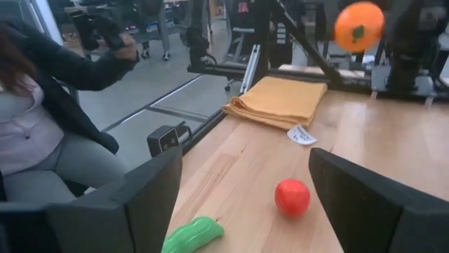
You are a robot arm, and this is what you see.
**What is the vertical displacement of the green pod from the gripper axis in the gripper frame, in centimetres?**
down 14.1

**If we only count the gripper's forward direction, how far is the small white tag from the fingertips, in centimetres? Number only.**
30.0

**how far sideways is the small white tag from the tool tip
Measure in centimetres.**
right 13.3

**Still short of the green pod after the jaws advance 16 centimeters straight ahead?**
No

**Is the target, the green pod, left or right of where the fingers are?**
left

